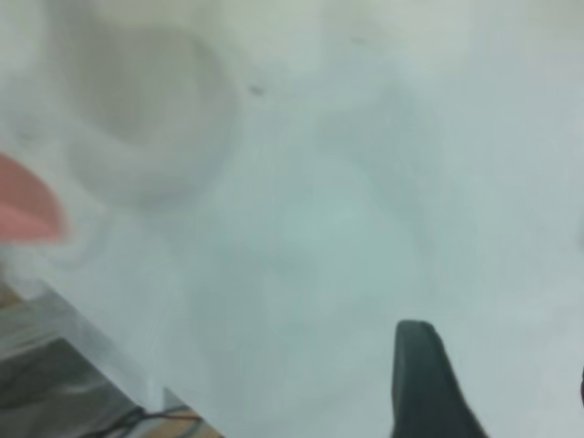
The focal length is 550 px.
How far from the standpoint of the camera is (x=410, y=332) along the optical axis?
0.116 m

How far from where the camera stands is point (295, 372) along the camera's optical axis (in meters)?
0.319

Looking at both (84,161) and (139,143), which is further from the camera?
(84,161)

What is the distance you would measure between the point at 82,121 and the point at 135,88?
0.077 m

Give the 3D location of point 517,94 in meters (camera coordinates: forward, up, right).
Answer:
(0.208, 0.048, 0.086)

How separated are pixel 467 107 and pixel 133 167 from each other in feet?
0.801

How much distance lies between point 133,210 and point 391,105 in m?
0.224

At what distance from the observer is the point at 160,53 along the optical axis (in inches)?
13.58

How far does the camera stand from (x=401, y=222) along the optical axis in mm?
251

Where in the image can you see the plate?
[23, 201]

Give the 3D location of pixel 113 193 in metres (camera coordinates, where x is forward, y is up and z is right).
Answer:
(0.412, 0.022, -0.128)

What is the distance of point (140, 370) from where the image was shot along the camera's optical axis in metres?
0.438

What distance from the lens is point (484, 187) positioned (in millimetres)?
223

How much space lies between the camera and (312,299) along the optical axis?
0.298 metres

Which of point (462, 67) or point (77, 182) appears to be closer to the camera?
point (462, 67)

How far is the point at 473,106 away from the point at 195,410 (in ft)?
0.940

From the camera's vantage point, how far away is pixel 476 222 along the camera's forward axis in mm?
228

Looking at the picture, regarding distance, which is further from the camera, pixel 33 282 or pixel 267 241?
pixel 33 282
